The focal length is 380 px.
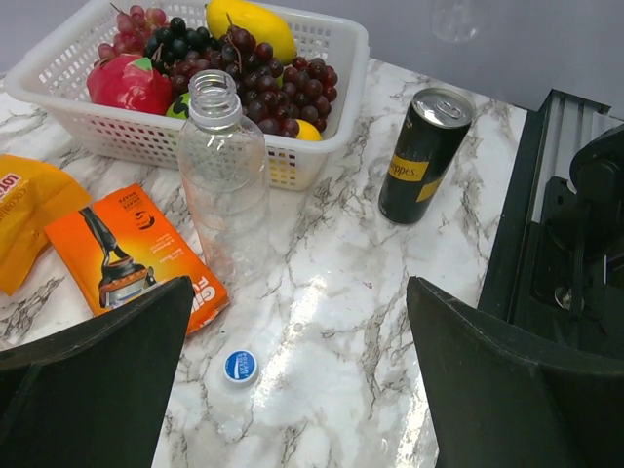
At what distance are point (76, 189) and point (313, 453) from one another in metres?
0.341

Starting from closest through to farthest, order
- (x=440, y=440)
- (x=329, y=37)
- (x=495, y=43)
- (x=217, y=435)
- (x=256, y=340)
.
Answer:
(x=440, y=440) → (x=217, y=435) → (x=256, y=340) → (x=329, y=37) → (x=495, y=43)

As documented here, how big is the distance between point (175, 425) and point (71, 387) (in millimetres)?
263

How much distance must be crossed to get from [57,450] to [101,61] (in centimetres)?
47.1

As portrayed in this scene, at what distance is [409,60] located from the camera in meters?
0.682

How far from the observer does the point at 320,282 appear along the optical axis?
0.390 meters

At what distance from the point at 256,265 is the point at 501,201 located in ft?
1.059

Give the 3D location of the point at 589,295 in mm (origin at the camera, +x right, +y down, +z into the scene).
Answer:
(289, 60, 398)

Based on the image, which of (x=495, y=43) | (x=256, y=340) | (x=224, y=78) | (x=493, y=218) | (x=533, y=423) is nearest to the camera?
(x=533, y=423)

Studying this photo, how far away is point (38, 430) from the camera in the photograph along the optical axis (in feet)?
0.223

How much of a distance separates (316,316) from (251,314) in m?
0.062

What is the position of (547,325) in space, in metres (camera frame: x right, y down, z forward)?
(0.236, 0.088, 0.384)

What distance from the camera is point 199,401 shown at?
1.033ft

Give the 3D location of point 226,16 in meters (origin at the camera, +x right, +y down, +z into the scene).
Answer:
(-0.108, -0.274, 0.465)

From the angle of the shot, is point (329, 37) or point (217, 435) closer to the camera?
point (217, 435)

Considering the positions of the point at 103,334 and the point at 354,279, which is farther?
the point at 354,279

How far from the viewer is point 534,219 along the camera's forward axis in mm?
466

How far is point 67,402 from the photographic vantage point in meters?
0.076

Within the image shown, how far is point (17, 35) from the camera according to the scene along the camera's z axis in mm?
549

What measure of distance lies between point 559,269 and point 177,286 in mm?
423

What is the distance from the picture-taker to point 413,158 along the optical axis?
0.356 metres

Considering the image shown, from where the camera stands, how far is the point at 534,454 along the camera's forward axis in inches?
2.65

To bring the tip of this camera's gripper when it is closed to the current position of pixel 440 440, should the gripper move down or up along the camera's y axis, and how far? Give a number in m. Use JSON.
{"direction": "down", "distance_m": 0.041}

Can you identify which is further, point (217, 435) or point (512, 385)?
point (217, 435)

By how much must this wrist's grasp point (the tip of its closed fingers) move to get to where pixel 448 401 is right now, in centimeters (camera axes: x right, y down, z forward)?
(4.3, 2.6, -4.5)

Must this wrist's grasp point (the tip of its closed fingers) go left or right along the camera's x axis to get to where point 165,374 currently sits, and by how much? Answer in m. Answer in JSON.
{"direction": "left", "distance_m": 0.042}

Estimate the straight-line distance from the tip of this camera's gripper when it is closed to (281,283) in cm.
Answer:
23.9
